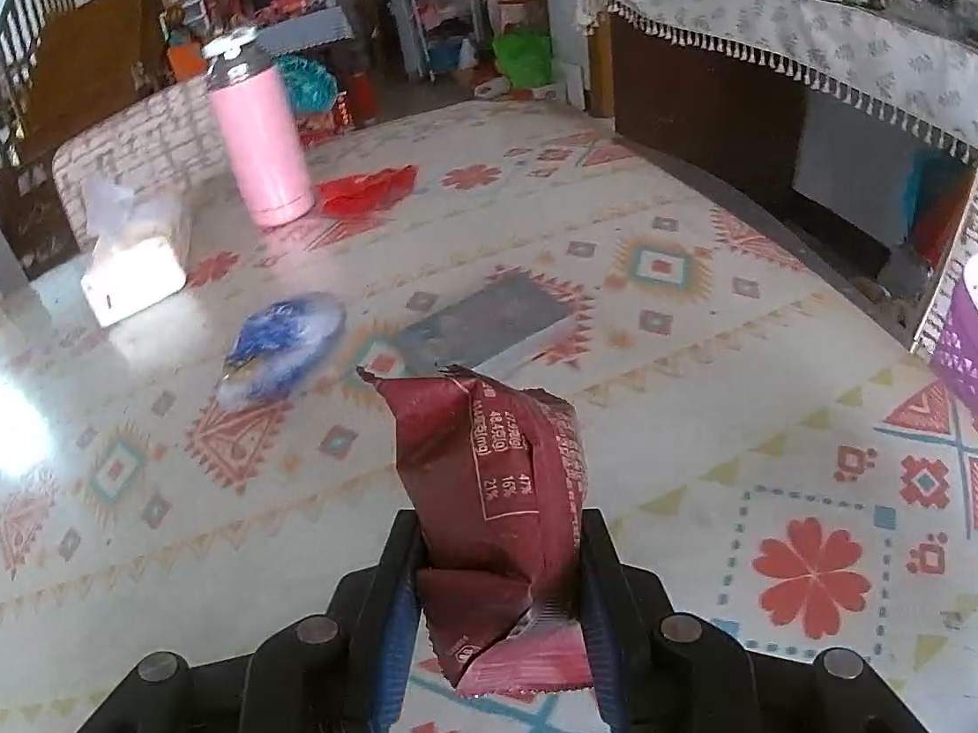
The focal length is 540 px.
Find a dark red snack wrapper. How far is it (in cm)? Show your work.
Location: (491, 468)
Edge pixels: (426, 540), (584, 498)
Size in pixels = √((584 - 426)² + (540 - 498)²) = 163 px
Real size ≈ 3.1 cm
Depth = focal length · real size / size in pixels = 540 · 3.1 / 163 = 10.3 cm
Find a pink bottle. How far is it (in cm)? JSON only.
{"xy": [250, 106], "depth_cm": 37.4}
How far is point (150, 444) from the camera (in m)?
0.284
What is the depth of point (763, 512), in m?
0.210
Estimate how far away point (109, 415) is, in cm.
31.0
